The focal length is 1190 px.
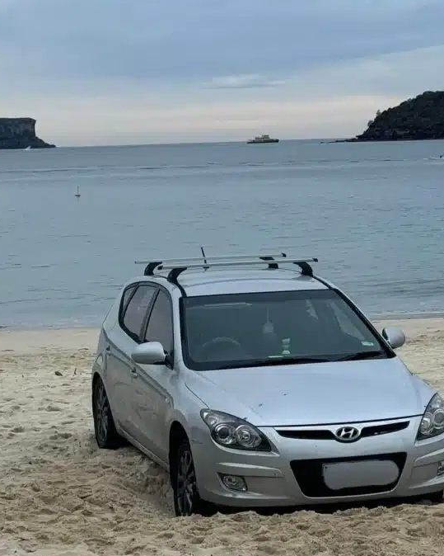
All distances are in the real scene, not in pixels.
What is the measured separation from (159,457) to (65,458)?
1743 mm

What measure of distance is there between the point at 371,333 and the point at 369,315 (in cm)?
1423

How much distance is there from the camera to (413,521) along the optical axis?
681 cm

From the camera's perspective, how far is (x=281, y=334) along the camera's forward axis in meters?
8.13

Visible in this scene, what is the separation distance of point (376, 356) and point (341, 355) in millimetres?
258

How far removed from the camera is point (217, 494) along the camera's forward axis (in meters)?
7.05

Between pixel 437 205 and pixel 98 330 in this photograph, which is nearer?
pixel 98 330

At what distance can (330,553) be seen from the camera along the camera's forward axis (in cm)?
629

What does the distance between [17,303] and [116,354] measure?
1768 centimetres

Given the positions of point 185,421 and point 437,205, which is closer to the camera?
point 185,421

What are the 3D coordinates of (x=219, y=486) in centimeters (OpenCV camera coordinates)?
(-1, 123, 703)

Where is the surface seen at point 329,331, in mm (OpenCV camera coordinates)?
(747, 368, 8234)

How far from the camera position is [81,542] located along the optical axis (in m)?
6.87

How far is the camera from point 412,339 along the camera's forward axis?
17.5 meters

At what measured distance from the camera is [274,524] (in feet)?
22.4

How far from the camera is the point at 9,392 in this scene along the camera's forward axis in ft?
42.5

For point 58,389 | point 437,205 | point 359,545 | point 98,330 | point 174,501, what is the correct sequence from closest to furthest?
point 359,545, point 174,501, point 58,389, point 98,330, point 437,205

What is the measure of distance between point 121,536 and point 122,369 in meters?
2.29

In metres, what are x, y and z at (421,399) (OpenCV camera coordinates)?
(1.23, 0.75, 7.31)

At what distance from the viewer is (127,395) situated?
8.88 meters

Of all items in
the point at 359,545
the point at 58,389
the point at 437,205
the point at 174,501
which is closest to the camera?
the point at 359,545

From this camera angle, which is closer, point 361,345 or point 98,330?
point 361,345

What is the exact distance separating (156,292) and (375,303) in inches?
651
